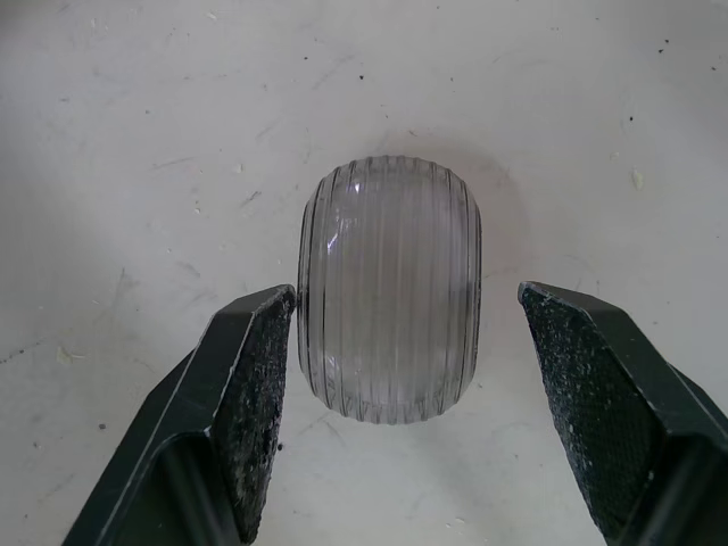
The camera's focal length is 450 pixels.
1. How much is the distance from the lid at (389,291) to the point at (41,49) in centimetres? Number only.
12.4
2. distance from the point at (521,192) to the point at (151,349) in centimetres? Number only.
11.2
3. What depth does the camera see the lid at (389,291) at in centimetres? Number only.
9.5
4. How far is the point at (356,364) from where the picture was taken in centimetres? Number only.
9.7
